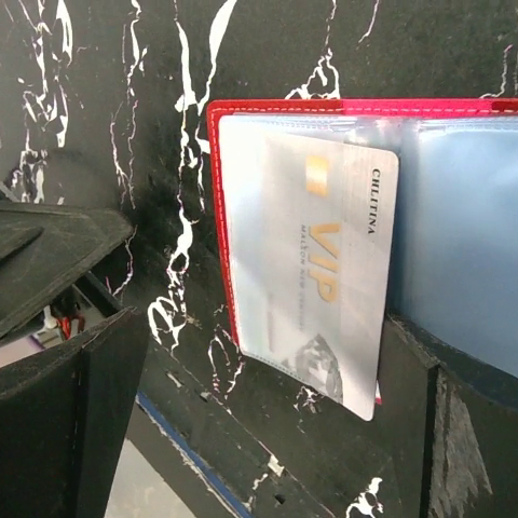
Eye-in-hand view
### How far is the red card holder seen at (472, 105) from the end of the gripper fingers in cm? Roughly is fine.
~9 cm

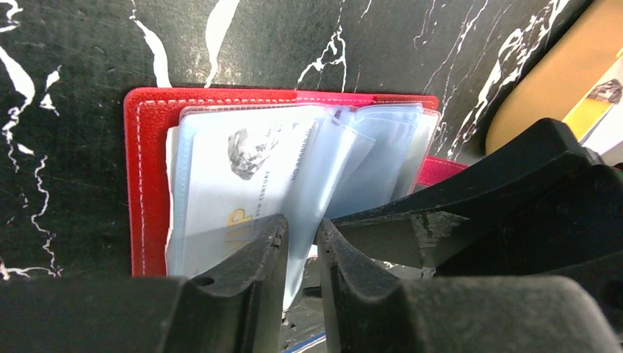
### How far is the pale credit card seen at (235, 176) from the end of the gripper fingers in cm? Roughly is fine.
~5 cm

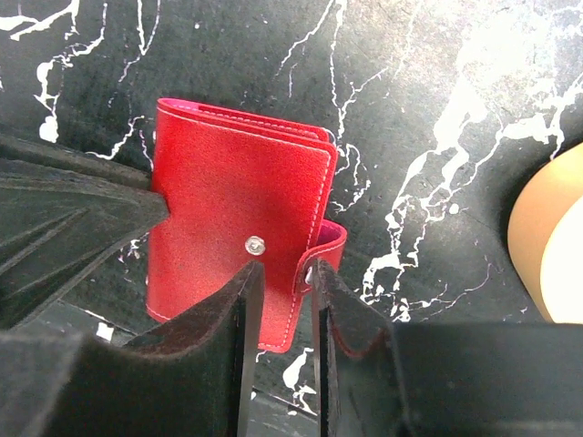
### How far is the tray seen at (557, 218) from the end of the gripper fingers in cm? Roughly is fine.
~10 cm

